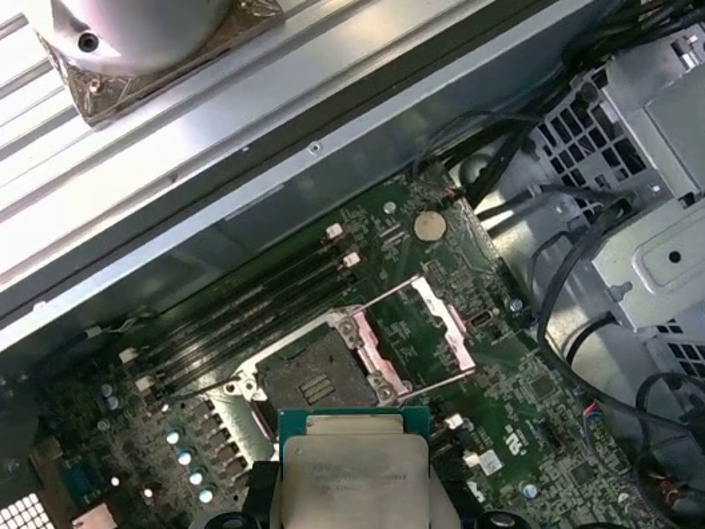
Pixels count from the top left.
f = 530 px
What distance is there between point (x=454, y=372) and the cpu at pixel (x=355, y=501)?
0.193 m.

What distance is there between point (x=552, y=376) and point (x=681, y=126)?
0.158 m.

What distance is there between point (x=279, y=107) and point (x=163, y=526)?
0.286 m.

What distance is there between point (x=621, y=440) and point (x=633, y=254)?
0.148 m.

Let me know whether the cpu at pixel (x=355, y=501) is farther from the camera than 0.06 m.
Yes.

